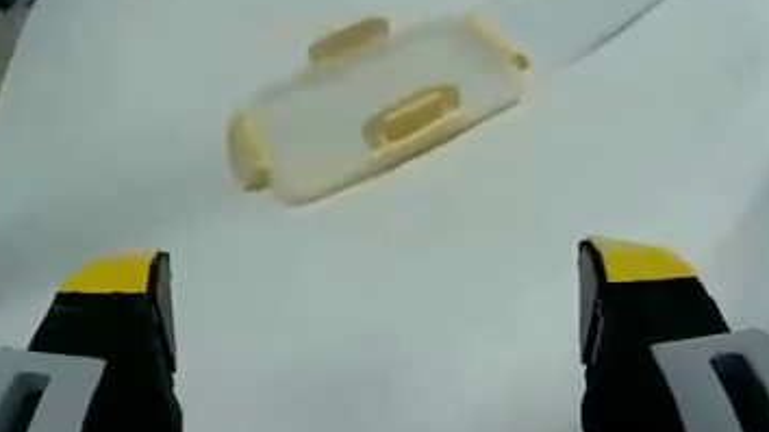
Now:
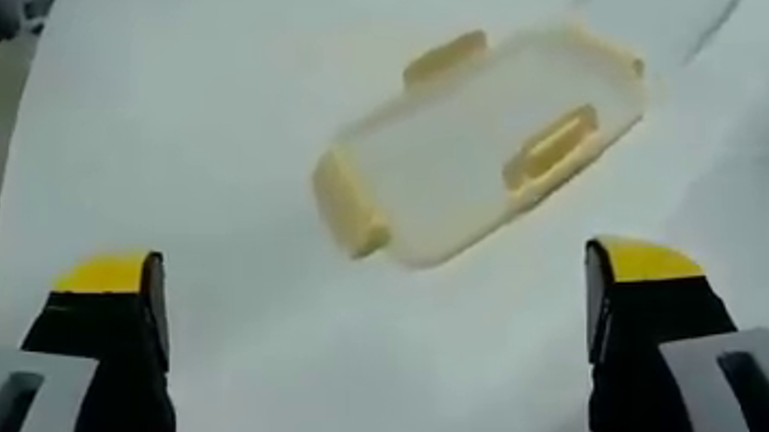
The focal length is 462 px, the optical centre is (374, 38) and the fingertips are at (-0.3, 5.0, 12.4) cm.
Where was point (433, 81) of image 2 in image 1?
[335, 59]
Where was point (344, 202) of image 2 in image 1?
[243, 149]
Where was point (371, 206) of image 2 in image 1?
[261, 152]
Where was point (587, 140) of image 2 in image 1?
[450, 115]
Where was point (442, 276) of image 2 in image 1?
[311, 213]
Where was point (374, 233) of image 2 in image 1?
[258, 173]
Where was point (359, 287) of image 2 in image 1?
[243, 215]
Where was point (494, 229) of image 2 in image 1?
[360, 180]
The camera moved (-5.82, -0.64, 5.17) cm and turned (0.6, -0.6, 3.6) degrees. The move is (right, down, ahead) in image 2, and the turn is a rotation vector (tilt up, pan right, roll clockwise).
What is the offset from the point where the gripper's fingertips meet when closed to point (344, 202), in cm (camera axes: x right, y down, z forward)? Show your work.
In image 1: (243, 149)
Lens distortion: small
Corrected for the turn = (243, 149) rotated by (-0.6, 0.6, -3.6) degrees = (255, 162)
Disparity in x = 255 - 344 = -89 px
Pixels from centre = 255 - 374 = -119 px
Depth = (focal length * move right - pixels from centre * move ahead) / disparity = (462 * (-5.82) - (-119) * 5.17) / (-89) = (-2688.84 - (-615.23)) / (-89) = -2073.61 / (-89) = 23.3 cm
Right of the camera ~ -1.6 cm
Down from the camera ~ 8.7 cm
From the fingertips = (right, down, depth) - fingertips = (-1.6, 8.7, 23.3) - (-0.3, 5.0, 12.4) = (-1.3, 3.7, 10.9) cm
Between the fingers? no
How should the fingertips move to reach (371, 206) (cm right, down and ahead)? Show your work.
In image 1: (261, 152)
Lens distortion: small
Corrected for the turn = (261, 152) rotated by (-0.6, 0.6, -3.6) degrees = (273, 164)
Disparity in x = 273 - 371 = -98 px
Pixels from centre = 273 - 374 = -101 px
Depth = (focal length * move right - pixels from centre * move ahead) / disparity = (462 * (-5.82) - (-101) * 5.17) / (-98) = (-2688.84 - (-522.17)) / (-98) = -2166.67 / (-98) = 22.1 cm
Right of the camera ~ -0.2 cm
Down from the camera ~ 8.4 cm
From the fingertips = (right, down, depth) - fingertips = (-0.2, 8.4, 22.1) - (-0.3, 5.0, 12.4) = (0.1, 3.4, 9.7) cm
Between the fingers? no
